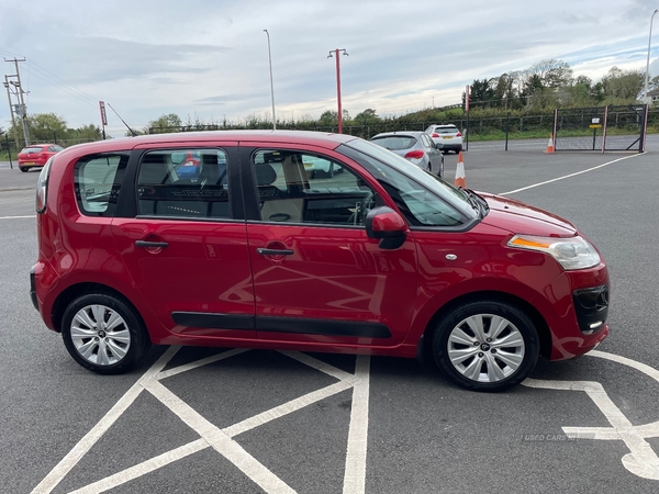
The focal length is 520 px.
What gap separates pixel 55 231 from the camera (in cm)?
373

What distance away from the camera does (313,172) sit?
349 centimetres

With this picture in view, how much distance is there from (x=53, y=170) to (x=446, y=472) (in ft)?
10.9

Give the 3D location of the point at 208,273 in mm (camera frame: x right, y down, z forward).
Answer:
(-830, 184, 3531)

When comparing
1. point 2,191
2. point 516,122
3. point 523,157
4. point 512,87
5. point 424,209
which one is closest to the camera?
point 424,209

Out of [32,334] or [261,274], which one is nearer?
[261,274]

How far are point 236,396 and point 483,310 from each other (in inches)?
68.3

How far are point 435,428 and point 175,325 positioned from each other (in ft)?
6.34

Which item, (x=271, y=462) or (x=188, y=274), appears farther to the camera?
(x=188, y=274)

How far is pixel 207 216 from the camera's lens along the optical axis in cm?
351

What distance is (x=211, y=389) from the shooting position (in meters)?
3.61

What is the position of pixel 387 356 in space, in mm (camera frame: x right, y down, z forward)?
(404, 767, 3621)

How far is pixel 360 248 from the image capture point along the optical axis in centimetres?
328

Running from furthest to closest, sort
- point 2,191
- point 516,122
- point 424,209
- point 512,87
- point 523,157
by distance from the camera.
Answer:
point 512,87, point 516,122, point 523,157, point 2,191, point 424,209

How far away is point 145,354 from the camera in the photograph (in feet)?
13.0

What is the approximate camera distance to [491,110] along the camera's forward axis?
4369 centimetres

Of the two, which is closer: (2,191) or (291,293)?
(291,293)

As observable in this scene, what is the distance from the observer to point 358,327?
3.44 m

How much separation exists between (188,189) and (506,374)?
2.47 m

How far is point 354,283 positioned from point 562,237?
4.52 ft

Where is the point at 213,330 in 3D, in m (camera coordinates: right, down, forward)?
(-0.82, 0.60, 3.67)

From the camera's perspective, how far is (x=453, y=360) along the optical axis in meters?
3.39

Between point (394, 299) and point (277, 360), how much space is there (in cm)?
120
